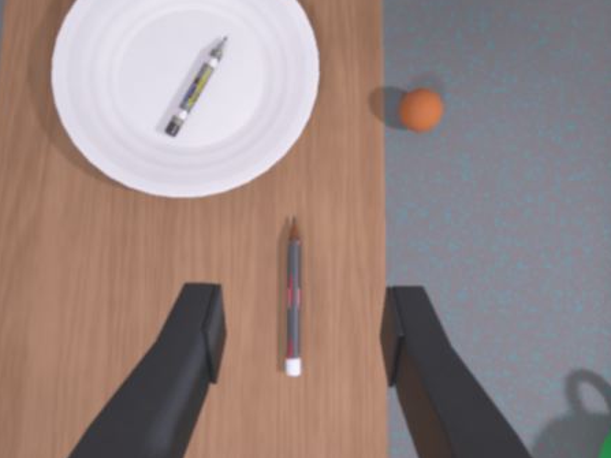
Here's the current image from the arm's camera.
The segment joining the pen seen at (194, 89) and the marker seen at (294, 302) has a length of 0.204 meters.
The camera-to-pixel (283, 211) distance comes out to 0.401 meters.
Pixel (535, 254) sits 0.407 meters from the camera.
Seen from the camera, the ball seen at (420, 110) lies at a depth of 0.382 meters.
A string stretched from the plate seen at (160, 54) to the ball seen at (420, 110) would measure 0.237 meters.
